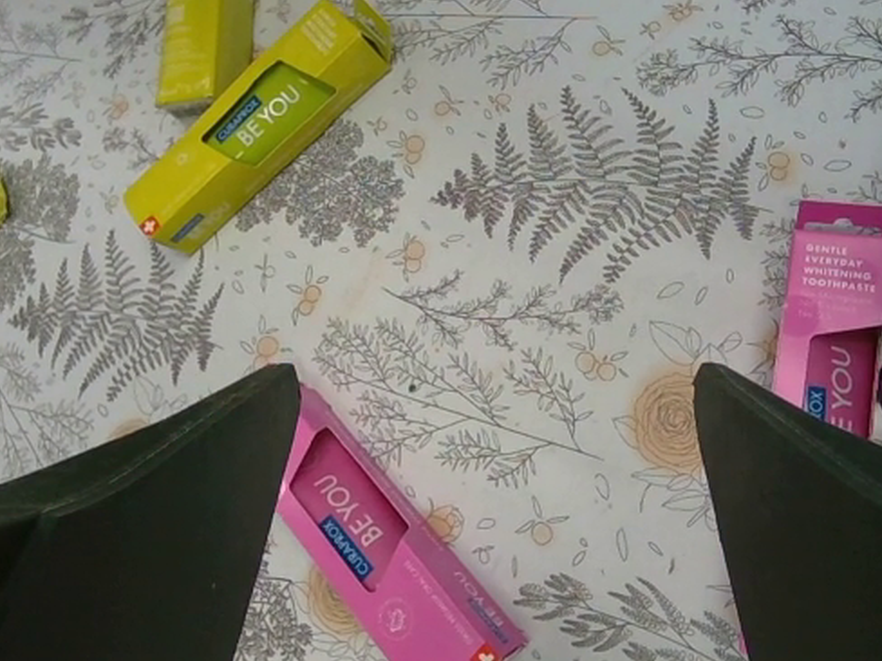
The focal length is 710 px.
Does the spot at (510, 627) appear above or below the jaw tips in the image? Below.
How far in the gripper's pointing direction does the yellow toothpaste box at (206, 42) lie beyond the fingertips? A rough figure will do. 11 inches.
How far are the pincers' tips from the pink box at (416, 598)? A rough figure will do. 7 inches.
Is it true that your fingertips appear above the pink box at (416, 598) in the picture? Yes.
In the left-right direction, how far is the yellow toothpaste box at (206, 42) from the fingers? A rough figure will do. 6 inches left.
